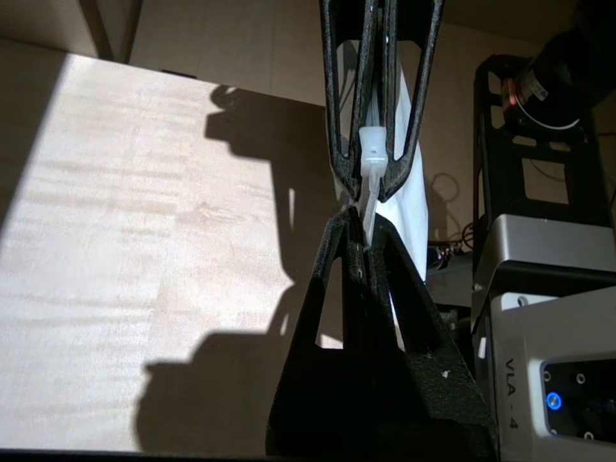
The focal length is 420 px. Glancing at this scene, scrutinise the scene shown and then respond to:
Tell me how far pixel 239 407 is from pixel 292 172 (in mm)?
131

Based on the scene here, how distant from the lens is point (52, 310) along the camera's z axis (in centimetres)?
20.0

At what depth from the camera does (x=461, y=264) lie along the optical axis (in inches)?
20.73

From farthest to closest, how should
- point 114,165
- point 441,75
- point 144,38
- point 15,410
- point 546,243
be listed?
point 441,75 → point 144,38 → point 546,243 → point 114,165 → point 15,410

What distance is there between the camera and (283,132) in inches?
10.15

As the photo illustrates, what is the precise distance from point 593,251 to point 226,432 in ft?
1.366

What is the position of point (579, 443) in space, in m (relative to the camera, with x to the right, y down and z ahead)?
(0.196, 0.153, 0.290)

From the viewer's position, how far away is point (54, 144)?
8.96 inches

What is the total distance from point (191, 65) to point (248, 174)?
0.995 metres

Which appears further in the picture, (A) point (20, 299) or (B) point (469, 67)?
(B) point (469, 67)

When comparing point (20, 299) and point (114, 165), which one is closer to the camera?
point (20, 299)

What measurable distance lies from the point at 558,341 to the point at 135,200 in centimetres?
32.1

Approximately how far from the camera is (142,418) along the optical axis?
7.57 inches

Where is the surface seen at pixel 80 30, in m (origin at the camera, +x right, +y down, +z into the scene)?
(-0.124, -0.109, 0.233)

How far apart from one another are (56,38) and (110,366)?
183 millimetres

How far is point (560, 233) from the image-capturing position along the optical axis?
0.430m

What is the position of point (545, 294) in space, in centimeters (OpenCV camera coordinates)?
(24.7, 6.6, 42.3)

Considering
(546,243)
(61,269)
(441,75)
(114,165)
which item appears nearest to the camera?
(61,269)

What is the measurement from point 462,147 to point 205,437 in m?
1.187

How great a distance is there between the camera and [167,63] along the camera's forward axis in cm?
110.6

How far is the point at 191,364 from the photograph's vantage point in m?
0.204

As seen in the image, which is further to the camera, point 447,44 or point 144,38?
point 447,44

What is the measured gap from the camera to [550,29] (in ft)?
4.495
